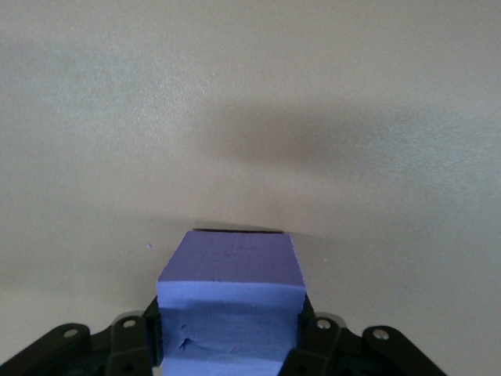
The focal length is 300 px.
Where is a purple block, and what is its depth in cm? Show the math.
Location: (232, 290)
Endpoints: (159, 303), (303, 303)
Span in pixels = 303 - 159 = 144 px
Actual span: about 5.8 cm
Depth = focal length * actual span / span in pixels = 300 * 5.8 / 144 = 12.1 cm
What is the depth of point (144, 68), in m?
0.161
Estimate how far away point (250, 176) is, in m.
0.174
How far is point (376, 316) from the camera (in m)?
0.194
